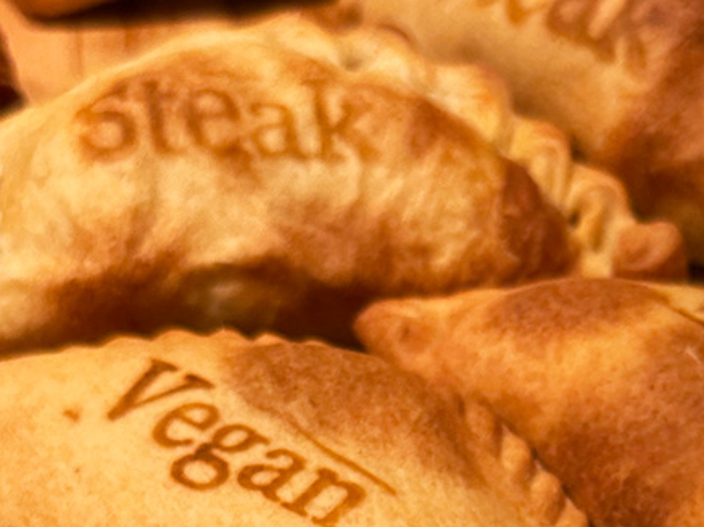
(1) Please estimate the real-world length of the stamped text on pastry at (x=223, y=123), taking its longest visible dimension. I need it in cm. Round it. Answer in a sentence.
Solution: I'd guess 5 cm.
